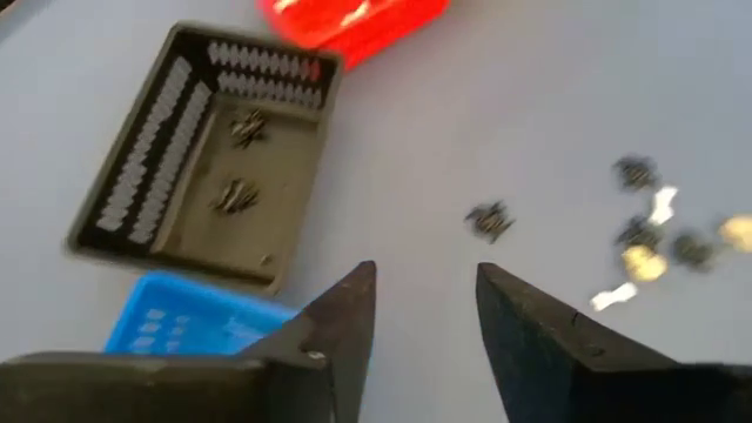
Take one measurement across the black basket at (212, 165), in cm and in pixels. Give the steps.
Physical size: about 11.3 cm
Edge pixels: (119, 133), (314, 179)
Apparent size = sqrt((314 - 119)^2 + (179 - 133)^2) = 200 px
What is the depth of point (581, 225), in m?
0.267
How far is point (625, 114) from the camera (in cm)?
29.9
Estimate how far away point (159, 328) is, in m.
0.201
